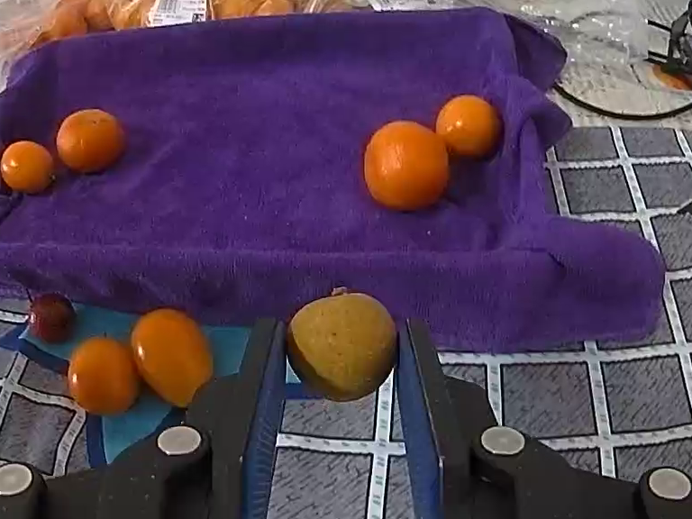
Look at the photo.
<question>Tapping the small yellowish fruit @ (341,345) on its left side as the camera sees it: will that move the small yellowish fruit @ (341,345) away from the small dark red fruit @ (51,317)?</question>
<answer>Yes</answer>
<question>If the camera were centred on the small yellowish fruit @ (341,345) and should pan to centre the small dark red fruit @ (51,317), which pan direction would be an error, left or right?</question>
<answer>Right</answer>
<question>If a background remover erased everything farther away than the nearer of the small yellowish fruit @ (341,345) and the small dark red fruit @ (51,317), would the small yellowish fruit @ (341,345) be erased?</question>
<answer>No</answer>
